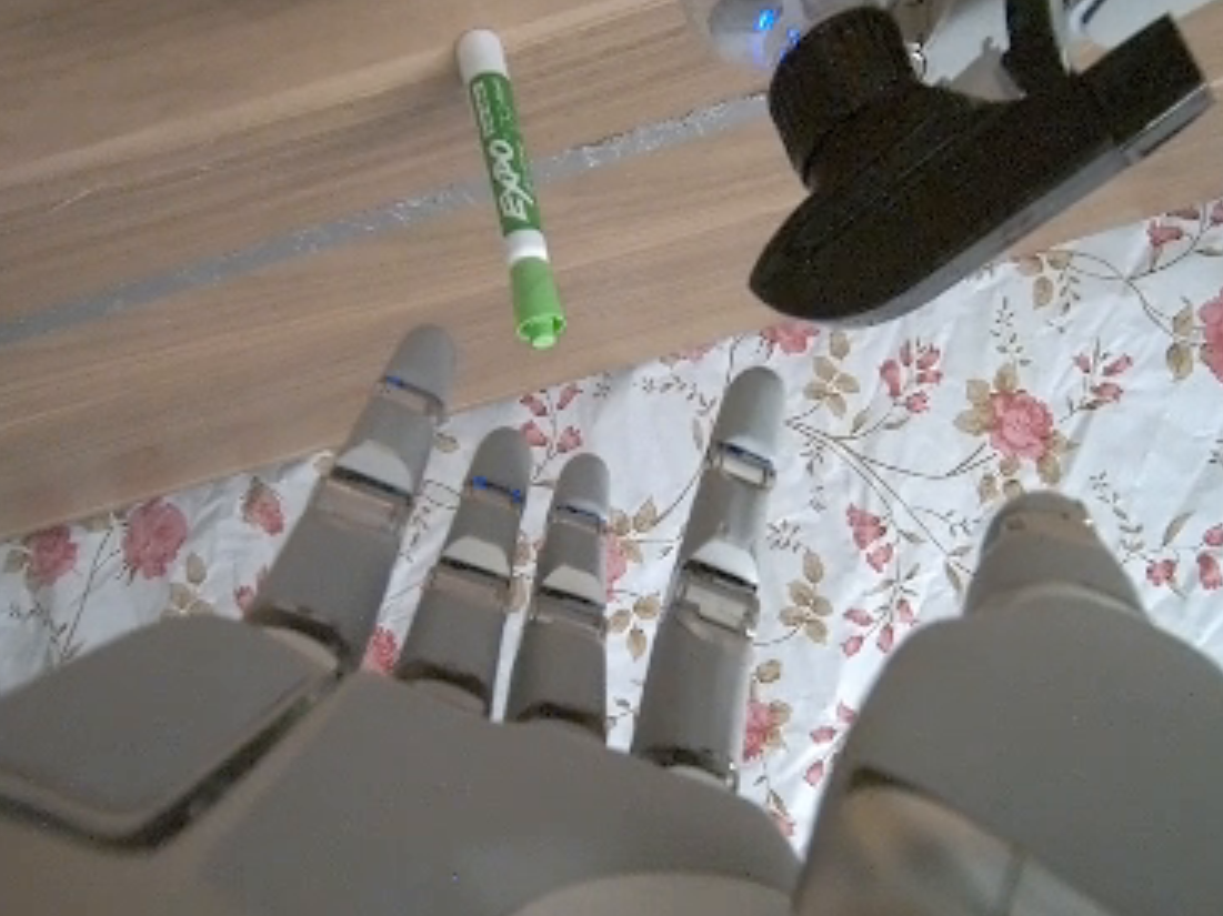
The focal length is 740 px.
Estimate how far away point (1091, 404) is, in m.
0.623
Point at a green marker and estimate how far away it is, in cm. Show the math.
Pixel: (481, 68)
Edge pixels: (476, 30), (546, 346)
Size in pixels = sqrt((546 - 476)**2 + (346 - 30)**2) = 324 px
True size ~ 12.2 cm
Depth = focal length * true size / size in pixels = 740 * 12.2 / 324 = 27.9 cm
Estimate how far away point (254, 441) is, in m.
0.577
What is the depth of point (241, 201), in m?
0.343
